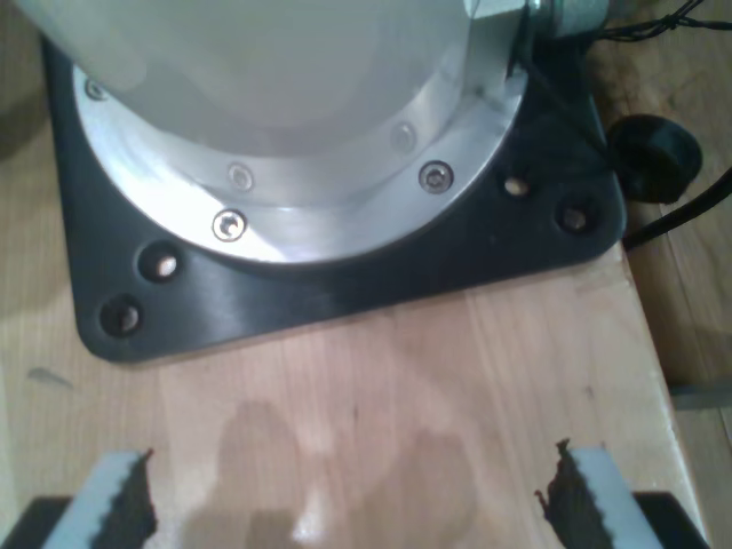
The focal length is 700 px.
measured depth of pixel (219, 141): 5.6 inches
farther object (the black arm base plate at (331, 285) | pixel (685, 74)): pixel (685, 74)
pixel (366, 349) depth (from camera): 7.3 inches
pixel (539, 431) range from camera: 7.0 inches
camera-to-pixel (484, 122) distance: 7.0 inches
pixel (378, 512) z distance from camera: 7.0 inches
